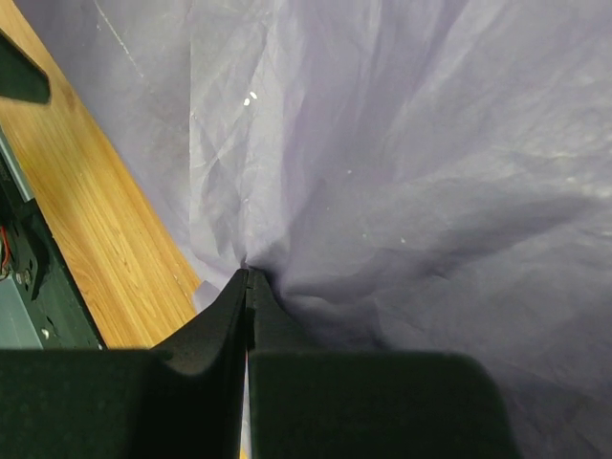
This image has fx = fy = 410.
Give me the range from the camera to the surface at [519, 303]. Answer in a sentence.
The image puts the surface at [519, 303] at a depth of 96 millimeters.
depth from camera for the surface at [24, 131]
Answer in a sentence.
The distance from the camera to the surface at [24, 131] is 282 millimeters.
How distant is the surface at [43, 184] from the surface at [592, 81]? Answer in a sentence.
As the crow flies, the surface at [592, 81] to the surface at [43, 184] is 313 millimeters.
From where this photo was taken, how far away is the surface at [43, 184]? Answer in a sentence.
In this image, the depth of the surface at [43, 184] is roughly 279 millimeters.
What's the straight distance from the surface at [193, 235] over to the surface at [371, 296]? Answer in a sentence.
Going straight from the surface at [193, 235] to the surface at [371, 296] covers 75 millimeters.
